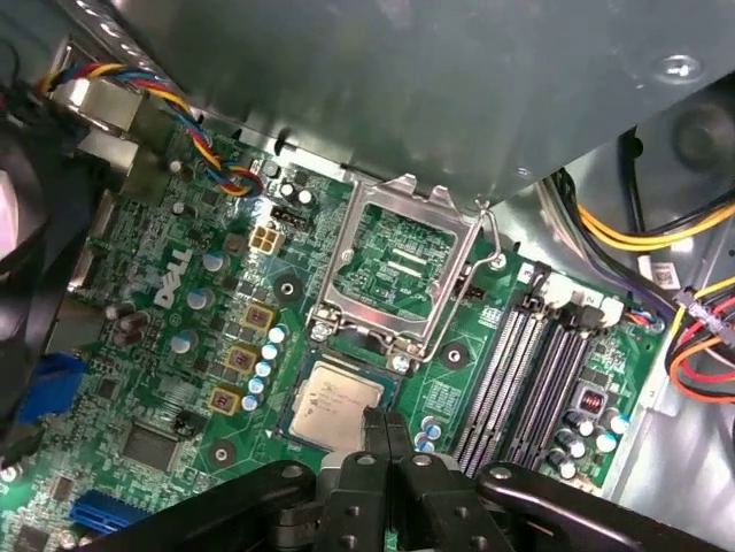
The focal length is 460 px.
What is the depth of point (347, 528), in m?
0.078
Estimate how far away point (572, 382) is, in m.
0.185
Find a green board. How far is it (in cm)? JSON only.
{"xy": [159, 382], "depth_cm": 19.0}
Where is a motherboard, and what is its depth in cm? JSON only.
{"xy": [246, 322], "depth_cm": 18.3}
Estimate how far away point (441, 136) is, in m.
0.121
